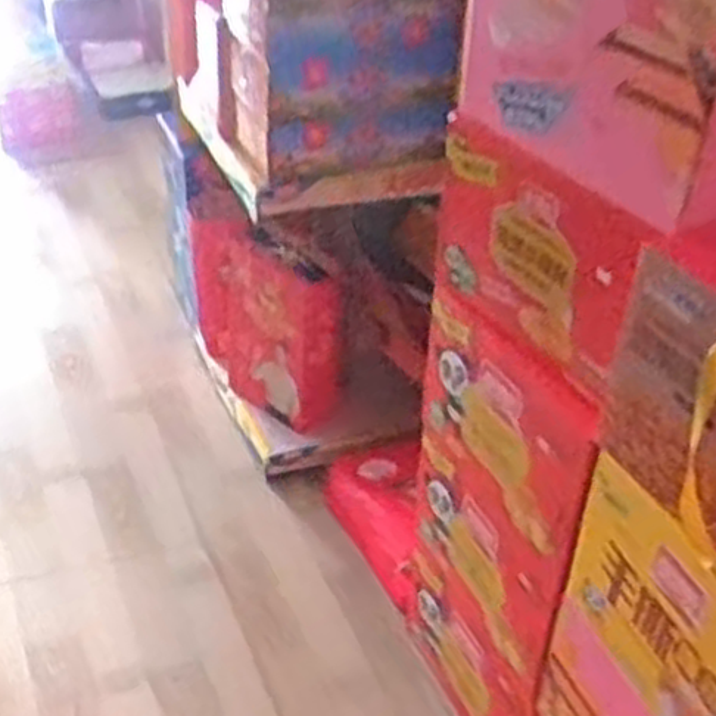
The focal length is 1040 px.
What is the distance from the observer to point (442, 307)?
1.45 m

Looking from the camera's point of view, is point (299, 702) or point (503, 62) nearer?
point (503, 62)

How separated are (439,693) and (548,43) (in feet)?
3.38

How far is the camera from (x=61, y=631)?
6.132 ft

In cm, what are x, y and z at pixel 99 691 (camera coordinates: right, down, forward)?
(-46.2, 59.8, 177.8)

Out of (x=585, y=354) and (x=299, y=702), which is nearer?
(x=585, y=354)

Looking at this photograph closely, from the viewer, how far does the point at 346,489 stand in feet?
6.60

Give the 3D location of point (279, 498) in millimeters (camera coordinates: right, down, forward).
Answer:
(-161, 287, 2103)

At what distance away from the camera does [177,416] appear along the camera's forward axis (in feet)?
7.65

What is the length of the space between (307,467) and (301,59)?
833mm

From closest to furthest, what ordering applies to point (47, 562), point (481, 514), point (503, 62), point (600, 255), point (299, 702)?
point (600, 255), point (503, 62), point (481, 514), point (299, 702), point (47, 562)

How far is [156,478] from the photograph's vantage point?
226.0 centimetres

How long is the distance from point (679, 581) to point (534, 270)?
1.295 ft

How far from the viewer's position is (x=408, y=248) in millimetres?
2111

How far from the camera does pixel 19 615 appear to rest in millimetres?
1868

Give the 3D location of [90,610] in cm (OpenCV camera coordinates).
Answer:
(-51.5, 48.6, 192.6)

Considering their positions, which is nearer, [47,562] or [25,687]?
[25,687]

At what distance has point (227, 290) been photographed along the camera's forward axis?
217.6 cm

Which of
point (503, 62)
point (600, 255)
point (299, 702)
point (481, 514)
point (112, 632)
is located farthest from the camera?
point (112, 632)

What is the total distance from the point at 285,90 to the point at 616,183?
29.51 inches

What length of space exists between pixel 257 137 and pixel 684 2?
948mm

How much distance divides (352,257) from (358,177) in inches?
13.47

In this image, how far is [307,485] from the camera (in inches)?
84.46
